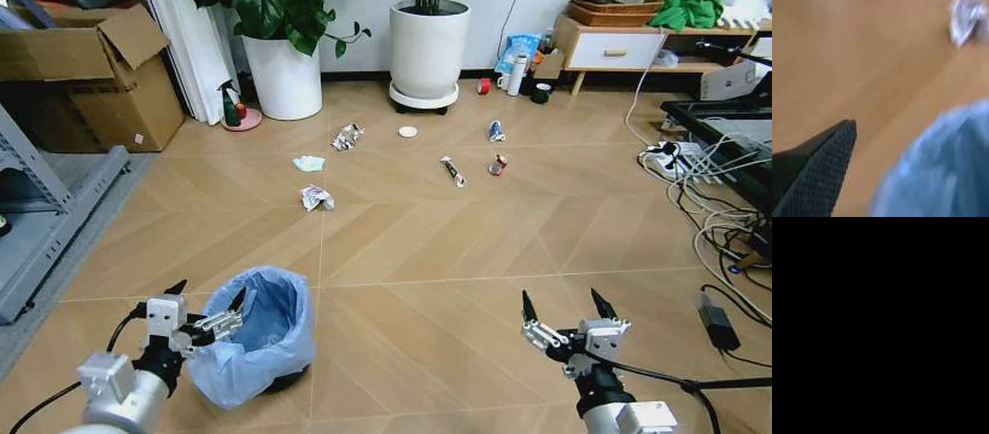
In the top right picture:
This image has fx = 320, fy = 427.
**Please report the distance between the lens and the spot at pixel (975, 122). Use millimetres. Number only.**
357

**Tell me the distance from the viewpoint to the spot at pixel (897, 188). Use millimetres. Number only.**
342

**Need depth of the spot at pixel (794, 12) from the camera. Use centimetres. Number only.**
113.9

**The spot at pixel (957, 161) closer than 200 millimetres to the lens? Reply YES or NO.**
NO.

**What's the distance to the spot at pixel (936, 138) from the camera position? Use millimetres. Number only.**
364

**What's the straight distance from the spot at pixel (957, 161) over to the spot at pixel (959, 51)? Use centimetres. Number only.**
51.3

